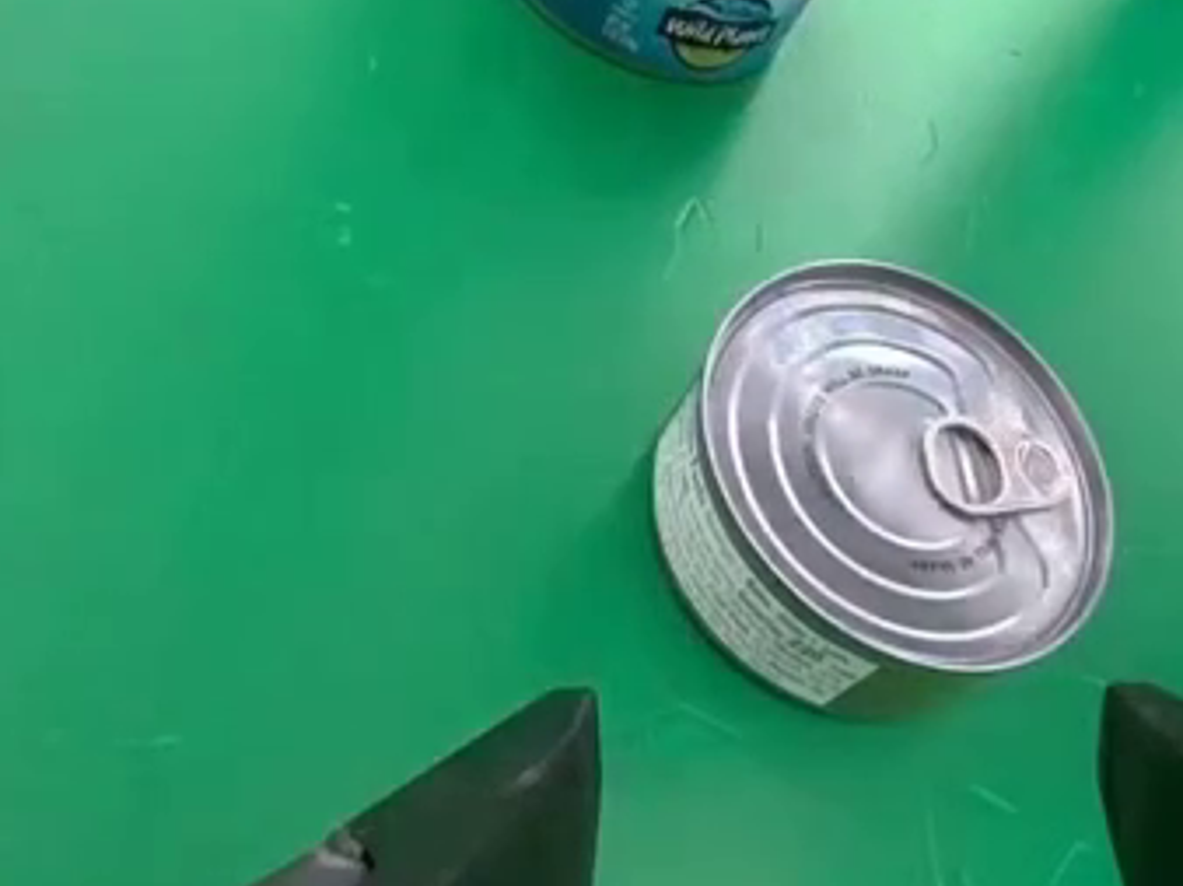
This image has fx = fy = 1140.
### With the least rotation, the arm should get the pull-tab at pixel (995, 474) off the edge of the image. Should the camera yaw left or right?
Left

### Which direction, left or right, would a camera pan that heads toward the large tin lid at pixel (901, 453)?
Right

